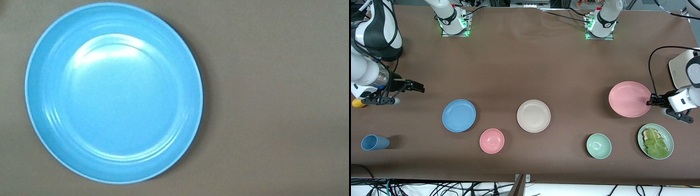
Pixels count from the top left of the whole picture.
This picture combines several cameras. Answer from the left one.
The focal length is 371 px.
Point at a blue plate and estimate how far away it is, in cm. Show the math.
Position in the image: (115, 92)
Edges: (113, 3), (113, 184)
Size in the image = 184 - 3 = 181 px
True size ≈ 20.2 cm
Depth = focal length × true size / size in the image = 371 × 20.2 / 181 = 41.4 cm
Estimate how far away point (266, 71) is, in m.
0.415
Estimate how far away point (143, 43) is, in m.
0.412
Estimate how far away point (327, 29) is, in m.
0.401
